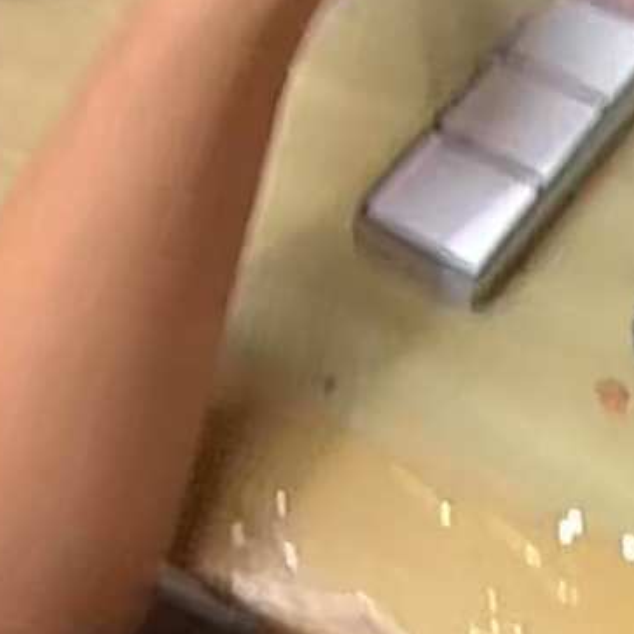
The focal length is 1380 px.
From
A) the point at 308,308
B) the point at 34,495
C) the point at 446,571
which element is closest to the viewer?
the point at 34,495

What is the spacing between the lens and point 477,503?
0.323 meters

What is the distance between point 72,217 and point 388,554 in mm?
106

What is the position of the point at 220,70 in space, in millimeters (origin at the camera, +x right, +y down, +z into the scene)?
(-20, -51, 284)

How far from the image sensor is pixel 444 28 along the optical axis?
412mm

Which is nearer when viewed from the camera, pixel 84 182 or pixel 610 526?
pixel 84 182

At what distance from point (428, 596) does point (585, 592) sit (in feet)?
0.115

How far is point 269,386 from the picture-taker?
34.4 cm

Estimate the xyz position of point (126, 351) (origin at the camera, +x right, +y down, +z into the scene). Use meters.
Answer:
(-0.038, 0.007, 0.284)

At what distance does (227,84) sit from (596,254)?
122 millimetres

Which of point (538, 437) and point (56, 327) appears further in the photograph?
point (538, 437)

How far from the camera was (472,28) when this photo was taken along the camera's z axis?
1.354ft

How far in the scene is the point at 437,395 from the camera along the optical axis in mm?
341

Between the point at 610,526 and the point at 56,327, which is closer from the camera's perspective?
the point at 56,327

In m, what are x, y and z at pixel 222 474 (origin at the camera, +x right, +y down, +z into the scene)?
(-0.022, 0.037, 0.331)

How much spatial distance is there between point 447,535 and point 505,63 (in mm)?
135

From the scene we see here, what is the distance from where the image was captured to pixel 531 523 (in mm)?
319

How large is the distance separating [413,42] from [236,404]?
133 millimetres

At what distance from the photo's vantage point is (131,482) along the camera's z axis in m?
0.287

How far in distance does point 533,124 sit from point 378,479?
10.5 cm

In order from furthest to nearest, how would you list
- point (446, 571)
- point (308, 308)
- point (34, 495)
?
point (308, 308)
point (446, 571)
point (34, 495)

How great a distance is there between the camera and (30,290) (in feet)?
0.913

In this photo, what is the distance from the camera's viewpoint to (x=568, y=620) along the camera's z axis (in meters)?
0.305
